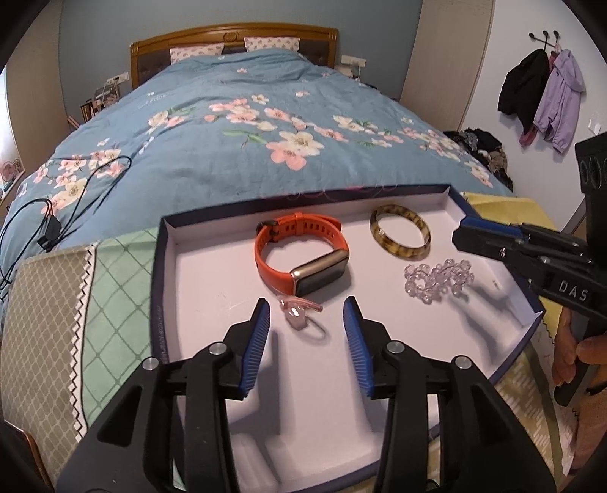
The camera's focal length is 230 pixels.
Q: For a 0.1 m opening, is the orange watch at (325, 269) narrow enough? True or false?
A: true
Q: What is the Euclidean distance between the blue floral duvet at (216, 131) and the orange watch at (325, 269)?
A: 0.401 m
